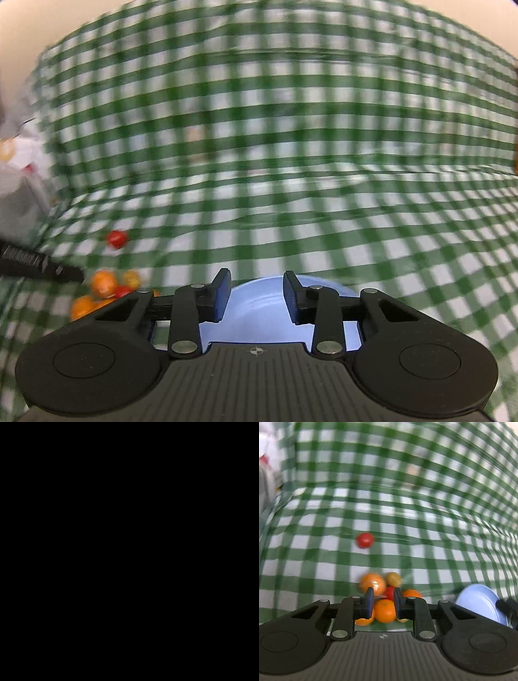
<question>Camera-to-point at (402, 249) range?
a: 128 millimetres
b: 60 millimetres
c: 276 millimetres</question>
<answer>c</answer>
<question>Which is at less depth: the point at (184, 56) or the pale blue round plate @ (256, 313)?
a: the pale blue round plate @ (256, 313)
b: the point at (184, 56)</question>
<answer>a</answer>
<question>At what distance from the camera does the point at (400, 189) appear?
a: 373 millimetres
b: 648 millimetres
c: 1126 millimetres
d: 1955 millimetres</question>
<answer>a</answer>
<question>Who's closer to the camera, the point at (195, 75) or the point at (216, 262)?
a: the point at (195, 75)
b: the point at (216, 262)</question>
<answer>b</answer>
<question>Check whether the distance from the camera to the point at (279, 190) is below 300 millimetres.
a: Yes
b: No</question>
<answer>b</answer>
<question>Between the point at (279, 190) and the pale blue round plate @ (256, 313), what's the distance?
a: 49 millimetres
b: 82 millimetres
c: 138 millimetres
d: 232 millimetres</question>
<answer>d</answer>
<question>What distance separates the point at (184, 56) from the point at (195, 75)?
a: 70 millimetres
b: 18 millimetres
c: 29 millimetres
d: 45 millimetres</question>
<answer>d</answer>
